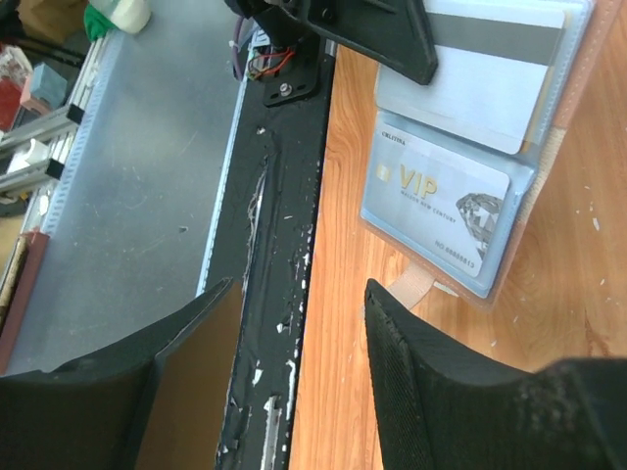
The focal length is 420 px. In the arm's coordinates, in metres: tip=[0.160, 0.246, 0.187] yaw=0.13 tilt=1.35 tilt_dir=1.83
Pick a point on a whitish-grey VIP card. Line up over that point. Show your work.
Whitish-grey VIP card: at (438, 207)
Spot straight below the gripper: (429, 360)
Gap right in the picture ≈ 0.038 m
Gap up in the picture ≈ 0.059 m
Picture right, in the arm's axes = (cos(yaw), sin(yaw)) = (cos(0.13), sin(0.13)) = (0.992, 0.130)
Picture up, in the arm's axes = (-sin(yaw), cos(yaw)) = (-0.130, 0.992)
Move = gap right * picture right + gap up * picture up = 0.038 * (0.992, 0.130) + 0.059 * (-0.130, 0.992) = (0.030, 0.063) m
New position = tip + move = (0.160, 0.246) + (0.030, 0.063) = (0.190, 0.309) m
Distance to move = sqrt(0.030^2 + 0.063^2) = 0.070 m
Lined up already (within 0.02 m)? 0.070 >= 0.02, so no
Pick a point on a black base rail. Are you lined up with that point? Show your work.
Black base rail: at (271, 226)
Spot straight below the gripper: (429, 360)
Gap right in the picture ≈ -0.141 m
Gap up in the picture ≈ 0.136 m
Picture right, in the arm's axes = (cos(yaw), sin(yaw)) = (cos(0.13), sin(0.13)) = (0.992, 0.130)
Picture up, in the arm's axes = (-sin(yaw), cos(yaw)) = (-0.130, 0.992)
Move = gap right * picture right + gap up * picture up = -0.141 * (0.992, 0.130) + 0.136 * (-0.130, 0.992) = (-0.158, 0.117) m
New position = tip + move = (0.160, 0.246) + (-0.158, 0.117) = (0.002, 0.363) m
Distance to move = sqrt((-0.158)^2 + 0.117^2) = 0.197 m
Lined up (within 0.02 m)? 0.197 >= 0.02, so no
